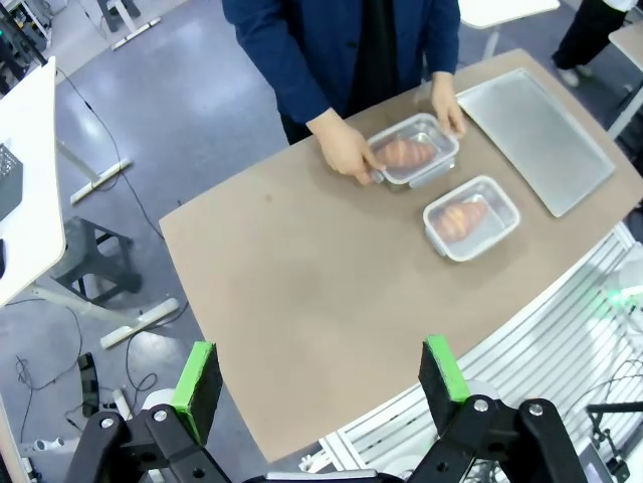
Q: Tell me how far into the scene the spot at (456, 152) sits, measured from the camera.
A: I'd estimate 746 mm.
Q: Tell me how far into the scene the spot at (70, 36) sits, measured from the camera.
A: I'd estimate 2849 mm.
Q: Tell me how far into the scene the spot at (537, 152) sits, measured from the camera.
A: I'd estimate 788 mm.
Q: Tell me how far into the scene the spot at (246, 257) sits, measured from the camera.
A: I'd estimate 755 mm.
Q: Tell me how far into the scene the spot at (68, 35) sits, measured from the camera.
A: I'd estimate 2874 mm.
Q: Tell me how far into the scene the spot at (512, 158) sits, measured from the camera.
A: I'd estimate 786 mm.
